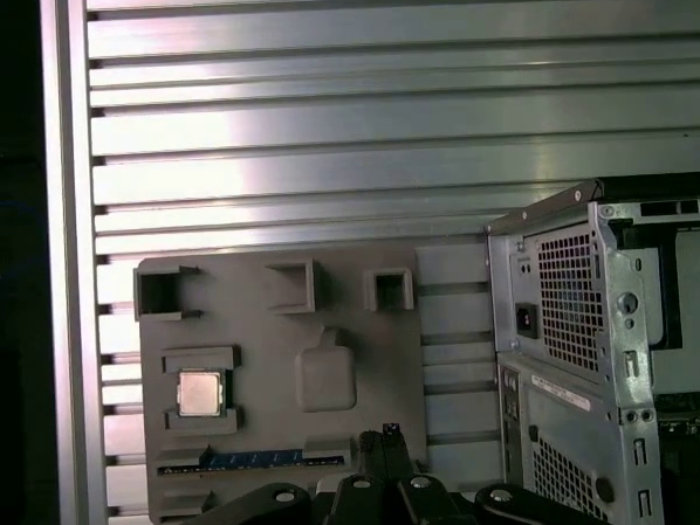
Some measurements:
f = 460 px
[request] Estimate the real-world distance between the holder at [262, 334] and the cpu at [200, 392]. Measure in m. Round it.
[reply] about 0.06 metres
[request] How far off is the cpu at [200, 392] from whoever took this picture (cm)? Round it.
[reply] about 35 centimetres
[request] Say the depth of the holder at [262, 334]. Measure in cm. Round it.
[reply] about 36 centimetres
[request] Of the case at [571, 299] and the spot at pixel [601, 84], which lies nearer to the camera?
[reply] the case at [571, 299]
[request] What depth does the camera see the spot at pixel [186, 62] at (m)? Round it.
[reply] about 0.38 metres
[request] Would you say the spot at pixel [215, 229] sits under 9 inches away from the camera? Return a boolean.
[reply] false
